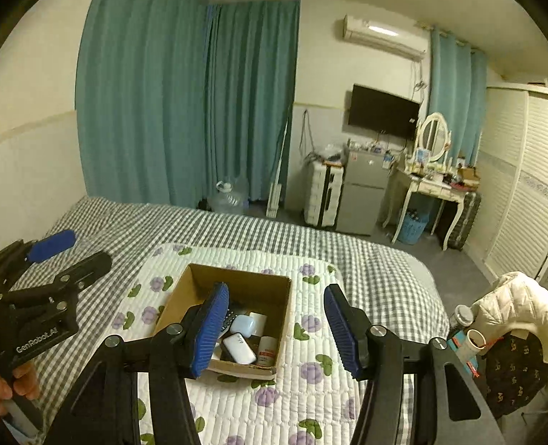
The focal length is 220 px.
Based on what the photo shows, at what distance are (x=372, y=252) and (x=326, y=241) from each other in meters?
0.159

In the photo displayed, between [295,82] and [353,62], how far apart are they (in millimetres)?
651

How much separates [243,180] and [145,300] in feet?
6.754

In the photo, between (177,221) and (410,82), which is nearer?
(177,221)

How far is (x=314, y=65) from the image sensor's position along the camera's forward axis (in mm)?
1778

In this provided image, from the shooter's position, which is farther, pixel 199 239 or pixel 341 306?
pixel 199 239

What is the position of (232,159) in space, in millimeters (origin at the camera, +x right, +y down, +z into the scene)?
(-471, -704, 2393)

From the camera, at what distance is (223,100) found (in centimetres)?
208.4

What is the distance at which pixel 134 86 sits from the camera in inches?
40.35

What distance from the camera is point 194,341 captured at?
0.225ft

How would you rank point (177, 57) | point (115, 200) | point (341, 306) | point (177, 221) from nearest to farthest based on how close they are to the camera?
point (341, 306) → point (177, 221) → point (115, 200) → point (177, 57)

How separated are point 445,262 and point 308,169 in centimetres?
170.9

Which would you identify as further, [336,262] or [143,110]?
[143,110]

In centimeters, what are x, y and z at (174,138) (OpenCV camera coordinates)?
(-84.5, -71.3, 164.4)

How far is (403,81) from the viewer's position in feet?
5.374

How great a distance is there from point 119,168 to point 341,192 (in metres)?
1.798

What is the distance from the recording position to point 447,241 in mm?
1910

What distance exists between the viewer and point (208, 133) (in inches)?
87.47

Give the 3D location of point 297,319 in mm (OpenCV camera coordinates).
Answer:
(52, 216, 459)

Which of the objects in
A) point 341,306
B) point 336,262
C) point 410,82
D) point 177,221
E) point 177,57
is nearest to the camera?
point 341,306

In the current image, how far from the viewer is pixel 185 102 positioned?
1686 mm

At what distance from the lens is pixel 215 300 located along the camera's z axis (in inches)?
3.74

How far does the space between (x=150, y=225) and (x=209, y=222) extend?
0.213 meters
